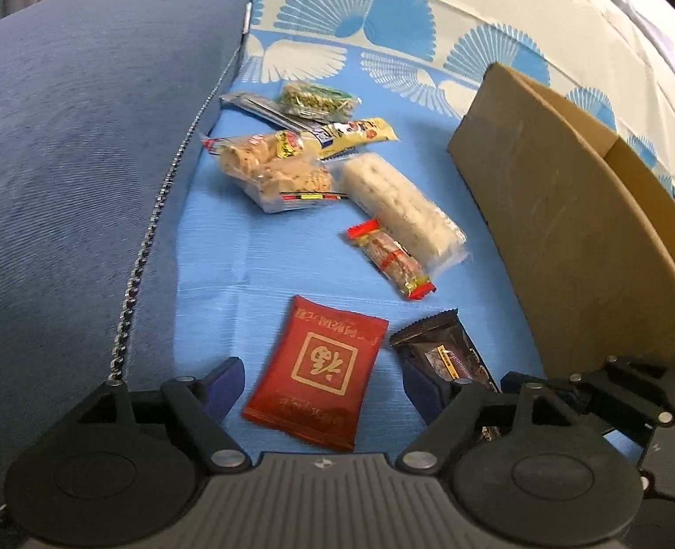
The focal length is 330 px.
What's the range from the camera to point <537, 194>?
8.8 inches.
camera to point <440, 430> distance pls
2.8 inches.
What's the depth of point <149, 201> in this frame?
6.1 inches.
how much further is point <351, 265> than point <556, 472> from the cam
6.9 inches.
how far past point <198, 403> is point <335, 419>, depth-wise
2.7 inches.
How far is point <440, 430> located from point <537, 194>?
9.1 inches.
